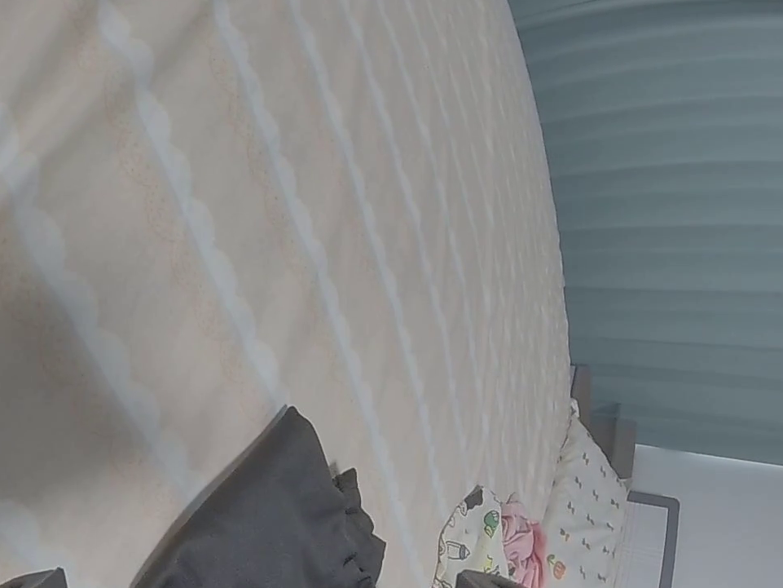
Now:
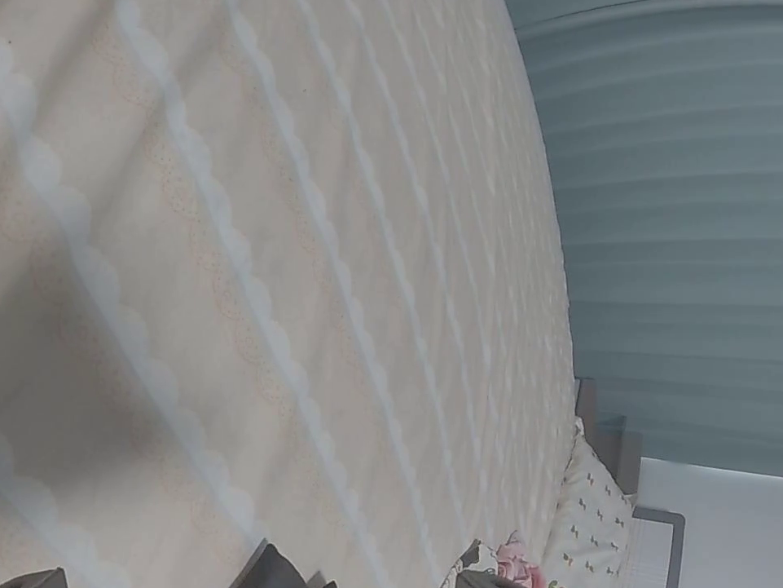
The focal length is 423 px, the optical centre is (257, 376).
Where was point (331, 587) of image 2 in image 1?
[350, 474]
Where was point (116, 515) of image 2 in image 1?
[152, 334]
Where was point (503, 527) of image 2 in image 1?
[504, 483]
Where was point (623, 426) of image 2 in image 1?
[618, 414]
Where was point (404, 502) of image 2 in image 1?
[413, 416]
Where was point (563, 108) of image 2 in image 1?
[560, 96]
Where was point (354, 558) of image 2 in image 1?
[369, 462]
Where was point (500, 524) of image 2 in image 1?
[501, 478]
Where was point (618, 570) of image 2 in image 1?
[613, 550]
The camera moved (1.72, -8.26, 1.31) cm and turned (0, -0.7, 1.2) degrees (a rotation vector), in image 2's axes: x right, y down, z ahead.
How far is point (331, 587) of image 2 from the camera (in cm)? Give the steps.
Same point in image 1: (350, 474)
Lens distortion: too large to triangulate
Depth ≈ 28.2 cm
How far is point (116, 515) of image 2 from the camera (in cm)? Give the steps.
Same point in image 1: (152, 334)
Lens distortion: too large to triangulate
Depth ≈ 18.3 cm
